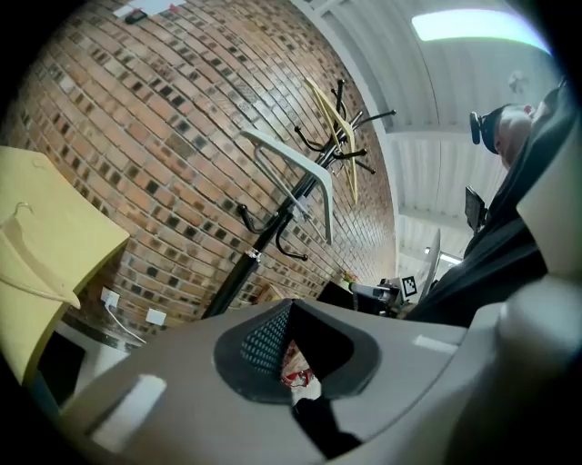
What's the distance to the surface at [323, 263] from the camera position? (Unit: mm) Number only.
1060
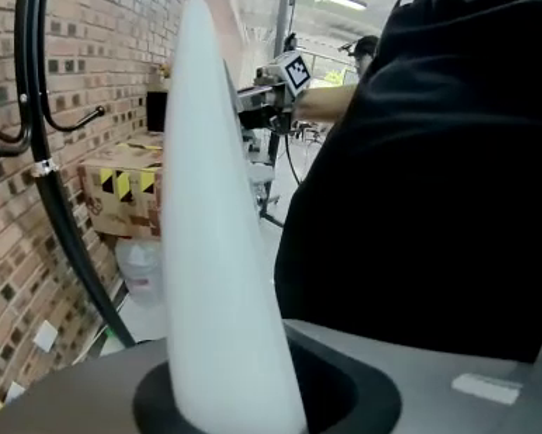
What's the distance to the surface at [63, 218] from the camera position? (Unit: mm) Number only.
304
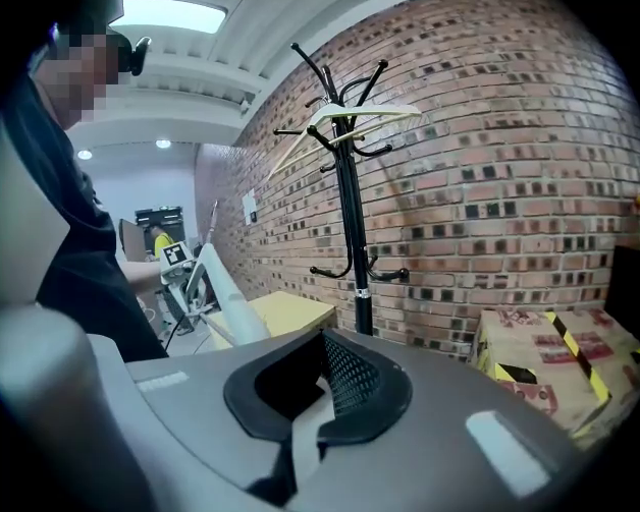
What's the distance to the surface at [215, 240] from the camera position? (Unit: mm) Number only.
2719
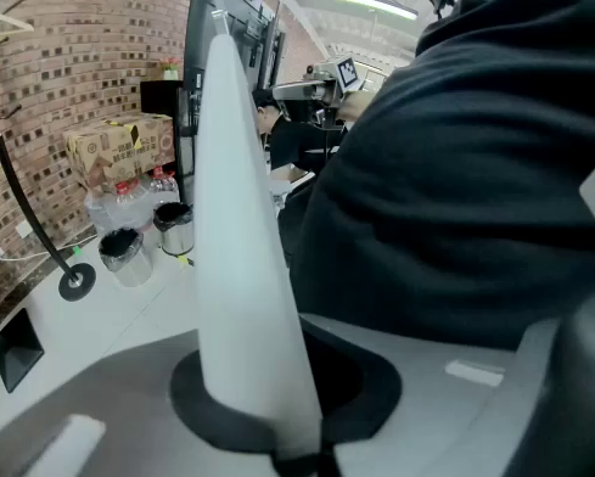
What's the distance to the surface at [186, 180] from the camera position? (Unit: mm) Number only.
1229
